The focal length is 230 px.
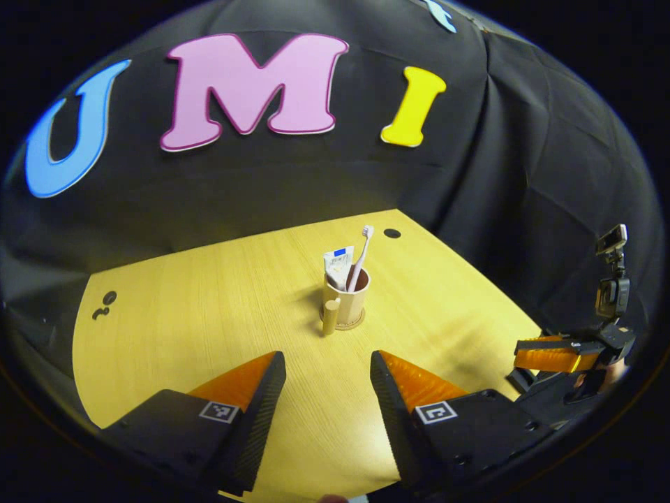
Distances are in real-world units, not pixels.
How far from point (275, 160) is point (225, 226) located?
0.232 m

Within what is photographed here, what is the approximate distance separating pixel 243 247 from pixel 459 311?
0.572 m

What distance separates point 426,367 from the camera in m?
0.334

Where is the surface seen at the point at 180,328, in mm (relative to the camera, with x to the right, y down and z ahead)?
(-304, 171, 338)

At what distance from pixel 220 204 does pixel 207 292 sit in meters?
0.232

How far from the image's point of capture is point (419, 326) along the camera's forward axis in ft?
1.359

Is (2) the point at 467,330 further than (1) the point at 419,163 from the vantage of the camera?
No

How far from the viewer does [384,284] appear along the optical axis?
50.5 cm

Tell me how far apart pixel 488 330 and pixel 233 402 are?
0.527 metres

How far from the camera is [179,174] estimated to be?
348 millimetres

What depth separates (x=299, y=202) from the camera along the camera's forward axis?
0.580 m

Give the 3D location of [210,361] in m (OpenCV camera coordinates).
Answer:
(-0.217, 0.217, 0.302)

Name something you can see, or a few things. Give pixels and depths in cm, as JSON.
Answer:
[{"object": "yellow wooden table", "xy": [218, 314], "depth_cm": 38.7}, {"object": "round coaster", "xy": [360, 324], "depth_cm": 41.1}, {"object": "white toothpaste tube", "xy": [338, 263], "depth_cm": 32.0}]

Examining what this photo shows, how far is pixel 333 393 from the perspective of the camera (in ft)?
0.955

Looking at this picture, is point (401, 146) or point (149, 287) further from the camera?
point (401, 146)

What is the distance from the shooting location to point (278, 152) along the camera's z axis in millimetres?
427

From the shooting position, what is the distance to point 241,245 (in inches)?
22.33

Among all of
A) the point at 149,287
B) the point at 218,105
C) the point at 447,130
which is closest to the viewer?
the point at 218,105
